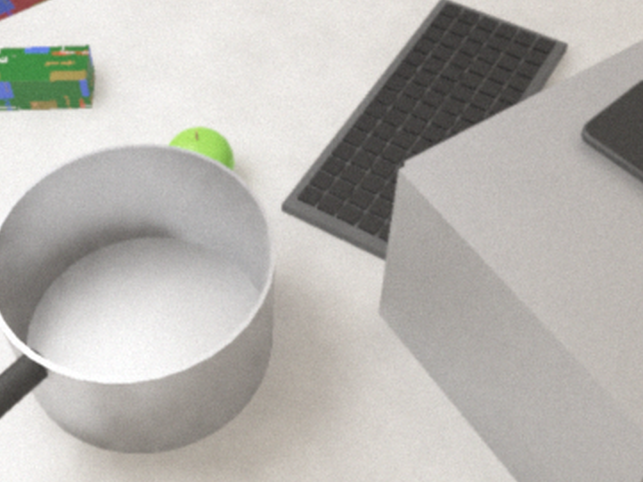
What's the camera depth reading for the pot @ 109,305?
A: 1411 millimeters
B: 790 millimeters
-> B: 790 millimeters
From where the camera stands, is the point at 337,333 or the point at 513,98 closer?
A: the point at 337,333
B: the point at 513,98
-> A: the point at 337,333
Straight-line distance, the point at 337,333 to the keyboard @ 419,112?
A: 230 millimeters
B: 336 millimeters
-> A: 230 millimeters
Find the depth of the keyboard @ 419,112.
A: 518 millimeters
B: 903 millimeters
-> B: 903 millimeters
Which is nearer to the camera, would you say: the point at 15,249 or the point at 604,32?
A: the point at 15,249
B: the point at 604,32
-> A: the point at 15,249
Estimate the distance from the camera to the point at 143,401.
A: 653 millimeters
B: 1297 millimeters
-> A: 653 millimeters
